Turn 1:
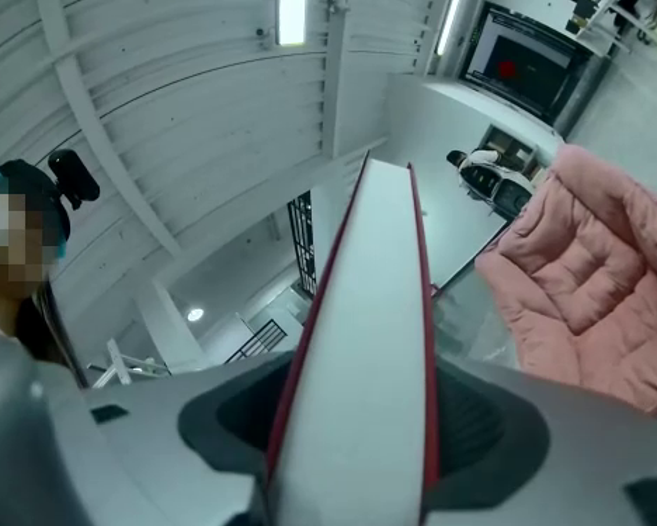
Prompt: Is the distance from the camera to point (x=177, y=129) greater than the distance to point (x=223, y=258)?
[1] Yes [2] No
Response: [2] No

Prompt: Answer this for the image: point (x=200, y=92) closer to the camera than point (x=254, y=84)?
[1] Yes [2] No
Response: [1] Yes

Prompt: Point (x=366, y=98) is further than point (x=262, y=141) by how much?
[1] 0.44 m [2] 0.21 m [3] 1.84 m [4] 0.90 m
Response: [1] 0.44 m

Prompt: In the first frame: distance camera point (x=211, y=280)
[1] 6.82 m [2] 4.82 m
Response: [2] 4.82 m

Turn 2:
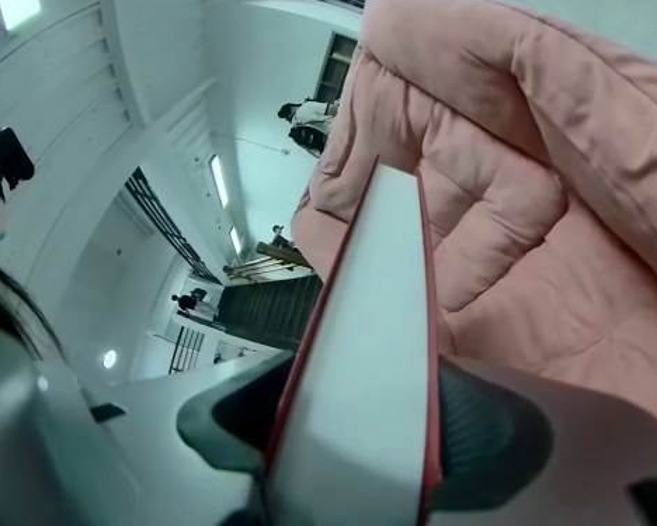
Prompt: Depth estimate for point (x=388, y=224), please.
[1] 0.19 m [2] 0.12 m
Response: [2] 0.12 m

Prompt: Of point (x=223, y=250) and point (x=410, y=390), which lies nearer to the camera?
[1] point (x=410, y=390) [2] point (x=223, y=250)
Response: [1] point (x=410, y=390)

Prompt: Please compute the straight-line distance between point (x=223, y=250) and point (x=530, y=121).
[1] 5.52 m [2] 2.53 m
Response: [1] 5.52 m

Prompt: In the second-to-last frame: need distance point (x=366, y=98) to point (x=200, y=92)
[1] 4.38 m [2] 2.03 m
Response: [2] 2.03 m

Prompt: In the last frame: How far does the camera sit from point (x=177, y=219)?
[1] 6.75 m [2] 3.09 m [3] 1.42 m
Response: [2] 3.09 m

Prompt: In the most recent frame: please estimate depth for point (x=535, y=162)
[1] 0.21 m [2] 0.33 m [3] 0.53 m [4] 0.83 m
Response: [1] 0.21 m

